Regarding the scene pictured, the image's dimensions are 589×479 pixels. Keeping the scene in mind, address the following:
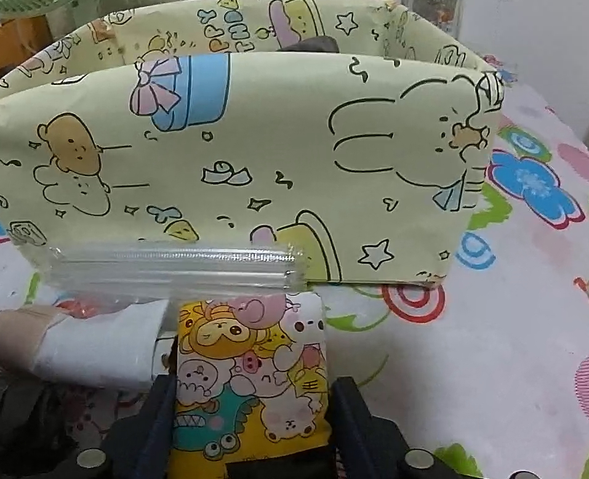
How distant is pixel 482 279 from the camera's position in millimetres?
167

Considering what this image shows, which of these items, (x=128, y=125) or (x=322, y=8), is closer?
(x=128, y=125)

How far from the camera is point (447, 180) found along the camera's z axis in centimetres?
11.7

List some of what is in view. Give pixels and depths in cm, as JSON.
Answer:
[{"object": "counter", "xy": [535, 361], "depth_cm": 13.5}]

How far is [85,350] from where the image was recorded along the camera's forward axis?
11.9cm

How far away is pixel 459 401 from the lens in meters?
0.125

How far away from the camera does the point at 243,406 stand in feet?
0.330

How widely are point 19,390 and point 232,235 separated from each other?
3.83 inches

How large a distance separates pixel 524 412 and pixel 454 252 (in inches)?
2.80

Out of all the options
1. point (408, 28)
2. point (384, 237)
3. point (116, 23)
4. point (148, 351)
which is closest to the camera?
point (148, 351)

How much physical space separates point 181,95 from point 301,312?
0.076 metres

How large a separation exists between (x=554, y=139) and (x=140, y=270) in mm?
358

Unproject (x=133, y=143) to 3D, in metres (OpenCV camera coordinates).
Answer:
(-0.046, -0.029, 0.103)

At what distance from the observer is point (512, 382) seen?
12.9cm

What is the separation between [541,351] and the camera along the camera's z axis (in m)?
0.139

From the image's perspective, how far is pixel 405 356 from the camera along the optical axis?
0.139 m

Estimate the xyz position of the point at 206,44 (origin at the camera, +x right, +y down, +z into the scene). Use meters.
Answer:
(-0.052, -0.126, 0.215)

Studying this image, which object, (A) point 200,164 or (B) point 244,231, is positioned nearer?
(A) point 200,164
